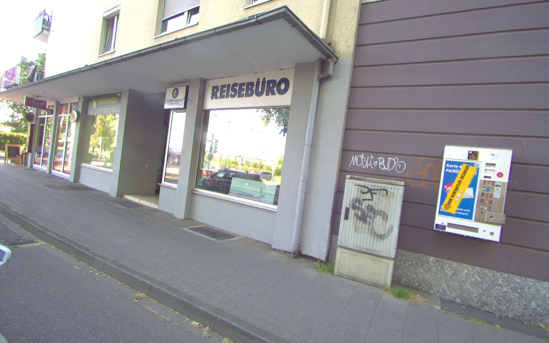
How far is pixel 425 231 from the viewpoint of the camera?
12.4ft

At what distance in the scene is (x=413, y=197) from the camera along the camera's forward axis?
387 cm

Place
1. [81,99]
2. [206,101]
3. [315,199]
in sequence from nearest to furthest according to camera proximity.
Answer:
[315,199] < [206,101] < [81,99]

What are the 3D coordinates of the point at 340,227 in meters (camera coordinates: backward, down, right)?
(-4.31, 0.72, 0.99)

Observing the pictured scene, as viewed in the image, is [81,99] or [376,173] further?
[81,99]

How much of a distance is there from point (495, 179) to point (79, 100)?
41.9 ft

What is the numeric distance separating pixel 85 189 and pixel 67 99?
178 inches

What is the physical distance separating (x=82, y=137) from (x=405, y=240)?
37.8 feet

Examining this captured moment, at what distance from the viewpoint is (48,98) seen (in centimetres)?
1194

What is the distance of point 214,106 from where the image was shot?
20.6 feet

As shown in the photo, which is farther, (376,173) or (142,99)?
(142,99)

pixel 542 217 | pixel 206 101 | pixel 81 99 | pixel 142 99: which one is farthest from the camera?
pixel 81 99

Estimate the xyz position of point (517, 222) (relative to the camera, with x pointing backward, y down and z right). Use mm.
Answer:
(-3329, 490, 2852)

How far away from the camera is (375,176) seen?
13.6 feet

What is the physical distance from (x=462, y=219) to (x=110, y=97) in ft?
34.0

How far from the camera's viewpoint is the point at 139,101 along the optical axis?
8.71m

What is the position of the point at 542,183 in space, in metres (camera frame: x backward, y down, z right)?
(-3.26, 0.05, 3.09)

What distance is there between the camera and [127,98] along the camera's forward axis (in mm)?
8413

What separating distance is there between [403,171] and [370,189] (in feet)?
1.93

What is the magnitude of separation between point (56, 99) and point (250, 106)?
1116 cm

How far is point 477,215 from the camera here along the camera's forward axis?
331cm

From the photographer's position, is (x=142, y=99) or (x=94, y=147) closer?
(x=142, y=99)

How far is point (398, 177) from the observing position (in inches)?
156
